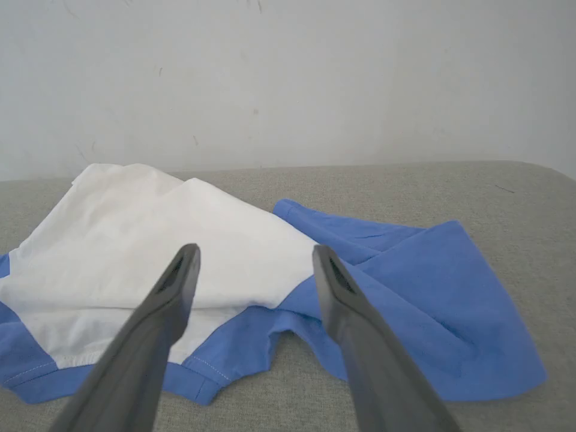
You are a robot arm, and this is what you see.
Operator: Camera distance of the collar at (198, 372)? Reply in plain English.
Robot: The distance between the lens and the collar at (198, 372) is 19.8 cm.
Operator: When you look at this picture and think about how far things are from the camera, which would you say is nearer, the spot at (408, 104) or the spot at (293, 277)? Reply in plain English.
Robot: When the spot at (408, 104) and the spot at (293, 277) are compared by distance to the camera, the closer is the spot at (293, 277).
Operator: How far away does the spot at (458, 113) sit from the point where this was shot? Reply in plain English.
Robot: The z-distance from the camera to the spot at (458, 113) is 51.4 cm.
Operator: Compute the norm of the vector from the spot at (491, 314) to the collar at (198, 372). Reply in plain English.
Robot: The segment joining the spot at (491, 314) and the collar at (198, 372) has a length of 20.2 cm.
Operator: What depth does the camera see the spot at (117, 150) at? Reply in plain English.
Robot: The estimated depth of the spot at (117, 150) from the camera is 58.9 cm.
Operator: Assess if the spot at (347, 188) is at a larger distance from the camera than the spot at (491, 314).
Robot: Yes.
Operator: What is the depth value of the spot at (121, 269)? Reply in plain English.
Robot: From where the picture was taken, the spot at (121, 269) is about 24.1 cm away.
